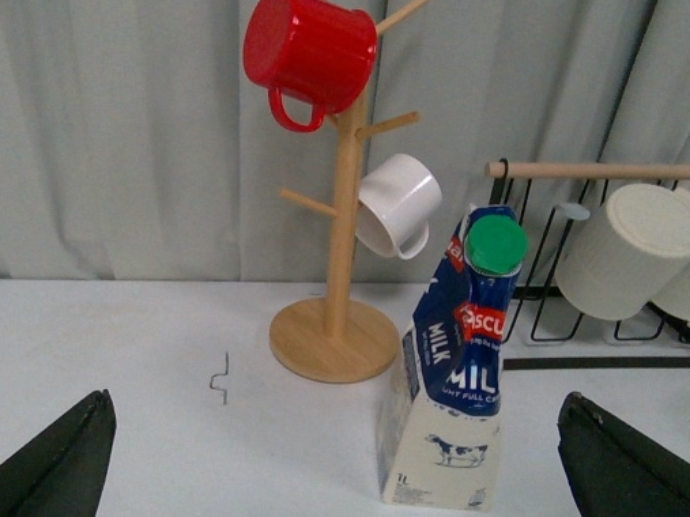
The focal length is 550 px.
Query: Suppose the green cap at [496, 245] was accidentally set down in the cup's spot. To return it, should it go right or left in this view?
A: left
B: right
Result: B: right
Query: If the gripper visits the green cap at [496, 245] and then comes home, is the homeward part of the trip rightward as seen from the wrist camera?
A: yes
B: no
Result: B: no
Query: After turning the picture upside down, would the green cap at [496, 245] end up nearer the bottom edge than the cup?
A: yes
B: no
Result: B: no
